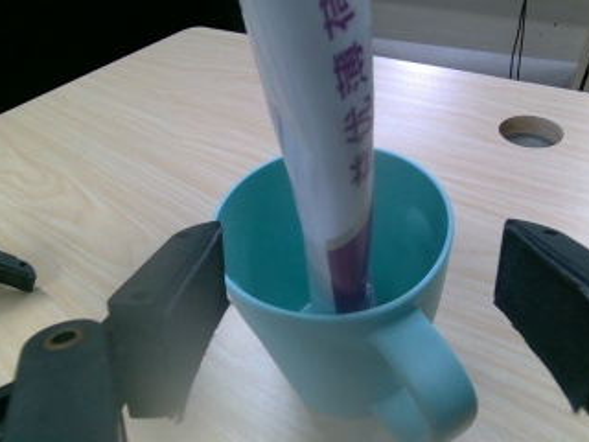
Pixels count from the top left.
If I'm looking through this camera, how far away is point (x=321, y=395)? Estimated at 165 millimetres.
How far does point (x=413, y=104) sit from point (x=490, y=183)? ~134 millimetres
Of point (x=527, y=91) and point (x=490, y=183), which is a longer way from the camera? Probably point (x=527, y=91).
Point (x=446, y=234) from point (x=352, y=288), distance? Around 39 millimetres.
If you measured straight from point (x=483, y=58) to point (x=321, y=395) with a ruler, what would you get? ~1508 millimetres
